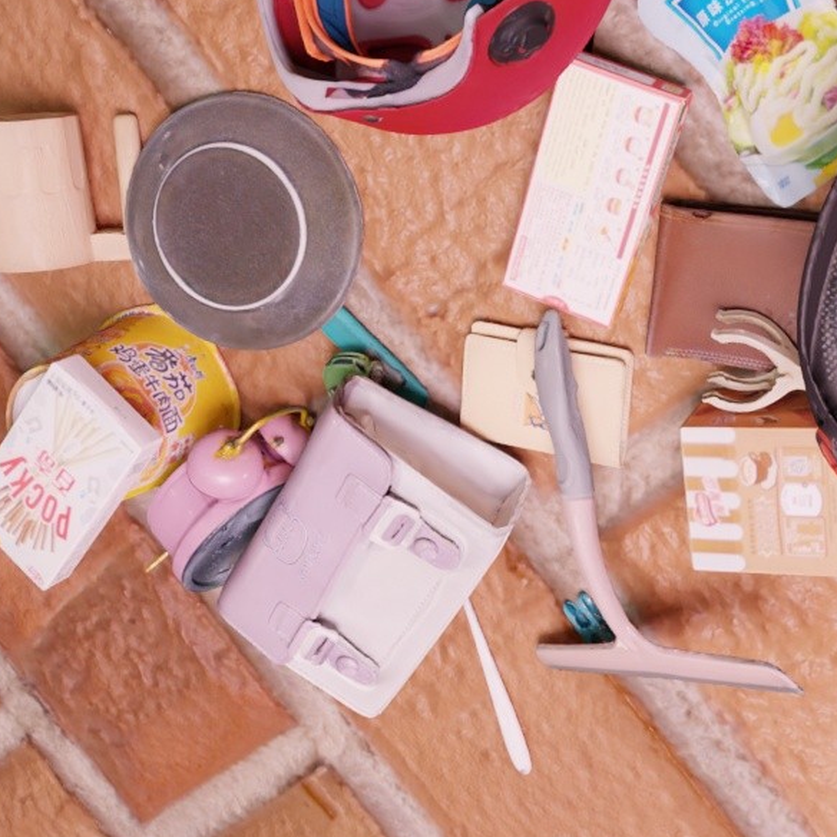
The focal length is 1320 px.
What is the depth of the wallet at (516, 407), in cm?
86.7
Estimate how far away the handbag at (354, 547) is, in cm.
87.9
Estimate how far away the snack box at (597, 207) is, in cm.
79.8
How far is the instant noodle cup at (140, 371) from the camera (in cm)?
95.0
